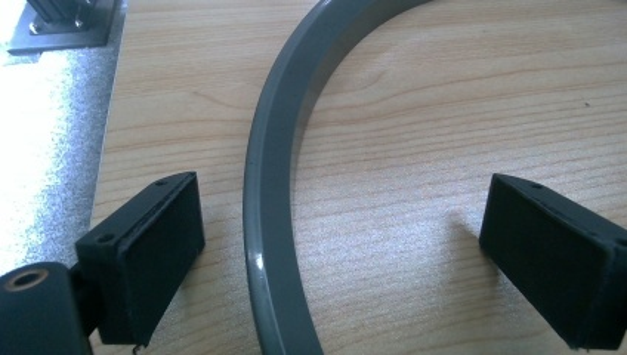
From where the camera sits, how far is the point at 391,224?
103 millimetres

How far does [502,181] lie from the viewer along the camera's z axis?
0.082 metres

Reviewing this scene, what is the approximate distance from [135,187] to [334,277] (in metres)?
0.073

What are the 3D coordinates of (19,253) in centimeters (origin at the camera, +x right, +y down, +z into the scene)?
(-66.1, 17.2, 71.8)

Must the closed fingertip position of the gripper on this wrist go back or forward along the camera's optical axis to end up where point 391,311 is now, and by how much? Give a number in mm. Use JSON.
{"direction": "back", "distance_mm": 22}

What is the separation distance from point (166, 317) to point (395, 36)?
0.138m

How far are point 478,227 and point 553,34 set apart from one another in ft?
0.343

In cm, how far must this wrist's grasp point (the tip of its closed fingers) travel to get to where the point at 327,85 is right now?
4.7

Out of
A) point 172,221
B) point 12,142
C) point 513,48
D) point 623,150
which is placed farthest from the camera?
point 12,142

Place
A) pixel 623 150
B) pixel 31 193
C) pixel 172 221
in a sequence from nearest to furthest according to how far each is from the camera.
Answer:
1. pixel 172 221
2. pixel 623 150
3. pixel 31 193

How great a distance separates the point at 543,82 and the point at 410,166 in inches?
2.83

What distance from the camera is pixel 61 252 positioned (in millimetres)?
721

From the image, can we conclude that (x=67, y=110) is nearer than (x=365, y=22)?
No

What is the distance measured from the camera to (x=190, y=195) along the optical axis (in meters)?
0.084

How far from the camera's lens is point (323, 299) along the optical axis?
93 millimetres

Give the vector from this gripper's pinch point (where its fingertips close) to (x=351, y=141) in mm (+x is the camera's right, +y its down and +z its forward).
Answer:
(4, -21, 3)

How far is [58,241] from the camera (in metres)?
0.732

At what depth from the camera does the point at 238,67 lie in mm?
133

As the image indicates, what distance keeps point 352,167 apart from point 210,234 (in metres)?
0.052

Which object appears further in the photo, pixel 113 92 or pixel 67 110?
pixel 67 110

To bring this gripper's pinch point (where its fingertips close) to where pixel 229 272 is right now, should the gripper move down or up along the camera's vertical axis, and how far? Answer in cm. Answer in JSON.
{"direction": "down", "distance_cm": 2.1}

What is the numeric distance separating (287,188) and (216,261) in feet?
0.112

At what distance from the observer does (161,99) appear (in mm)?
125

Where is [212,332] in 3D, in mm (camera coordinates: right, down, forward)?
(-28, 43, 89)

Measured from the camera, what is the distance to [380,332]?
3.51 inches

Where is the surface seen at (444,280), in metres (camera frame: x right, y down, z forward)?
(0.039, 0.031, 0.095)

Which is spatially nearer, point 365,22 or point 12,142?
point 365,22
